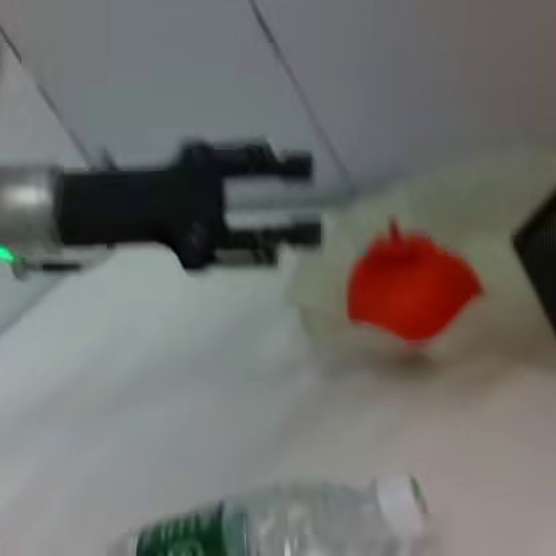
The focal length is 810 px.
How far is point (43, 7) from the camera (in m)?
0.94
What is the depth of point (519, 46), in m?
0.59
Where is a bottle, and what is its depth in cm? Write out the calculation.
Location: (284, 523)
Edge pixels: (174, 515), (428, 515)
Span in pixels = 428 - 174 = 254 px
Real span ≈ 13.6 cm
Distance = focal length * real span / span in pixels = 810 * 13.6 / 254 = 43.4 cm
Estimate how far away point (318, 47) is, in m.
0.71
